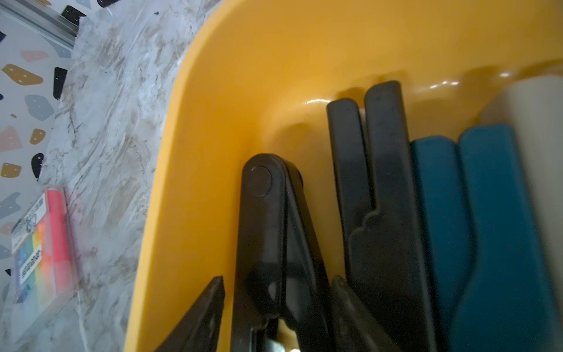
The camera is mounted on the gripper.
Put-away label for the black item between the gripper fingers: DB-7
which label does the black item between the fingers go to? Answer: DB-7
Using depth, how far is the point at (x=178, y=278) from the rainbow-striped highlighter packet at (x=45, y=243)? Answer: approx. 26.7cm
please estimate depth for the rainbow-striped highlighter packet at (x=45, y=243) Answer: approx. 22.3cm
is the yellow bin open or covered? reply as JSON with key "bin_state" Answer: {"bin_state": "open"}
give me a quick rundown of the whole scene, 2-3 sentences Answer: A yellow bin sits on a marbled surface, holding dark, glossy elongated items and a teal one, with something pale at the right edge. Two dark gripper fingers reach in from the bottom around one of the black items. Outside the bin on the left there's a small rainbow-coloured pack, and a speckled terrazzo-style pattern shows in the top left.
Of the point at (x=237, y=253) and the point at (x=178, y=278), which lies nearer to the camera? Answer: the point at (x=178, y=278)
I'd like the distance from the camera to the point at (x=52, y=74). Answer: approx. 34.3cm
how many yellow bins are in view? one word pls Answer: One
